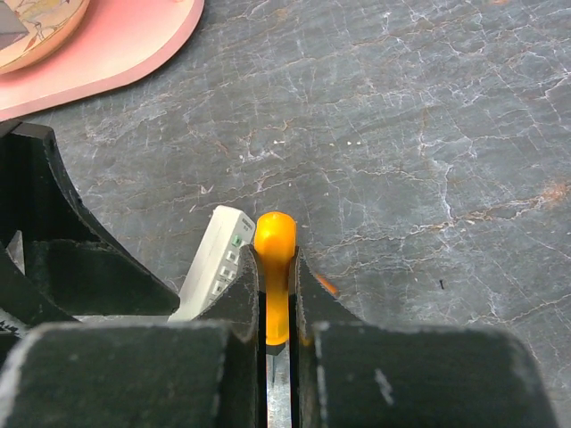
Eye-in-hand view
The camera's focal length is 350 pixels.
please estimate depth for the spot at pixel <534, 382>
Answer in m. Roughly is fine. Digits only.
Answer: 0.03
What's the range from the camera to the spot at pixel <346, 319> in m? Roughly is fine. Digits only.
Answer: 0.08
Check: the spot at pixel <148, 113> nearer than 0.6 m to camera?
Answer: Yes.
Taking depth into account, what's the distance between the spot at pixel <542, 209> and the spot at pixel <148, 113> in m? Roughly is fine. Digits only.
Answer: 0.34
